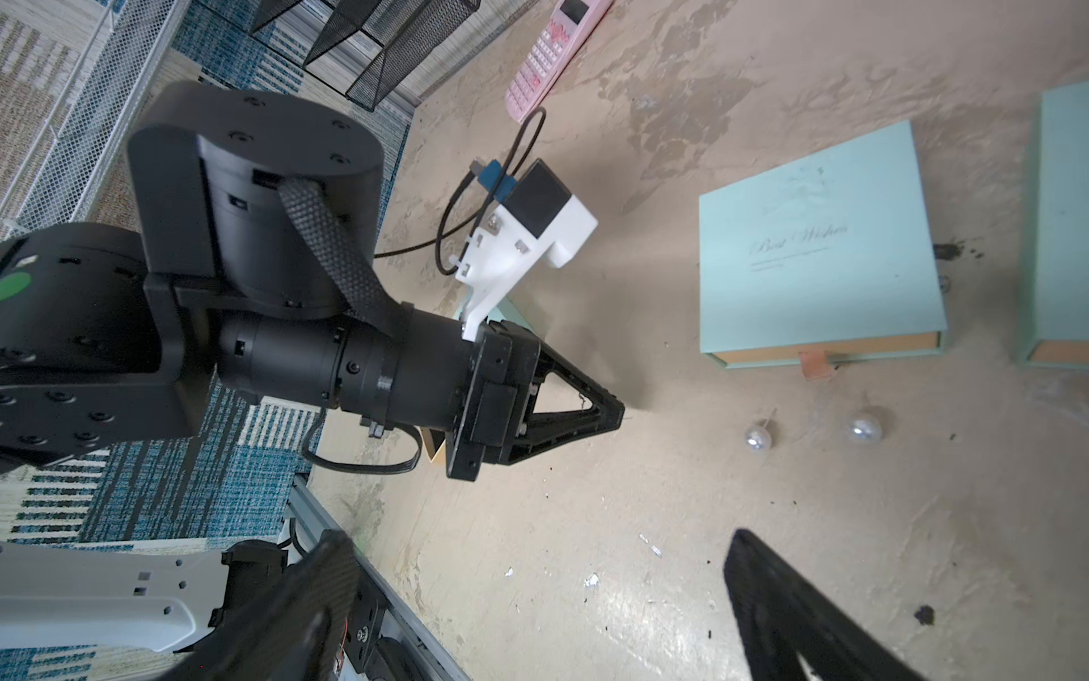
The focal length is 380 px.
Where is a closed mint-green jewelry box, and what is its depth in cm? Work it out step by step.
Position in the image: (819, 254)
Endpoints: (801, 158), (826, 354)
Size in the image = sqrt((826 - 801)^2 + (354 - 158)^2) = 198 px
Physical size ≈ 9.7 cm
Depth = focal length * physical size / size in the image = 380 * 9.7 / 198 = 18.6 cm
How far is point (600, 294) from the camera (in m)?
0.315
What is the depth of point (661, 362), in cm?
26.2
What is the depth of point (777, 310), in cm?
18.8
